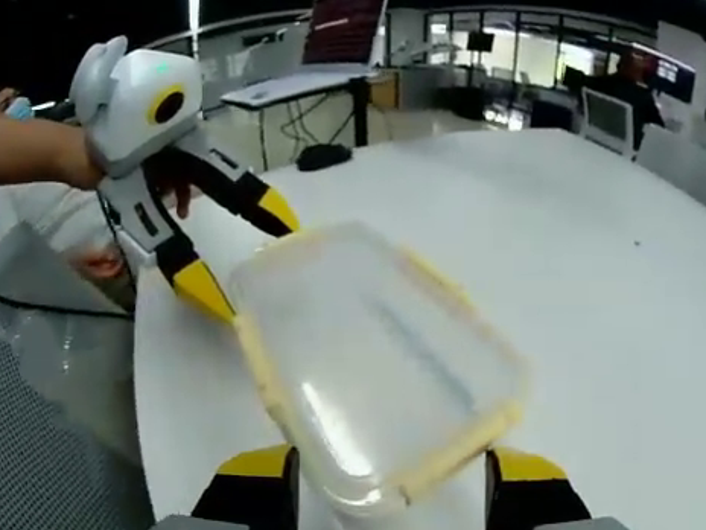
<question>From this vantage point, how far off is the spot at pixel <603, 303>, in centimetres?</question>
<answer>Roughly 23.9 cm from the viewpoint.</answer>
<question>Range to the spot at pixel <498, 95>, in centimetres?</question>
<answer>413.5 cm from the camera.</answer>
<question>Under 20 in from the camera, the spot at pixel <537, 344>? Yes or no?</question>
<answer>yes</answer>
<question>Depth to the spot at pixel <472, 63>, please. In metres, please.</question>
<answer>Roughly 4.143 m.</answer>
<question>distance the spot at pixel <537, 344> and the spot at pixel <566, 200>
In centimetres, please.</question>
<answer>My estimate is 31.9 cm.</answer>
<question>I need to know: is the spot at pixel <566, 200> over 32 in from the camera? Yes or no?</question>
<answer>no</answer>
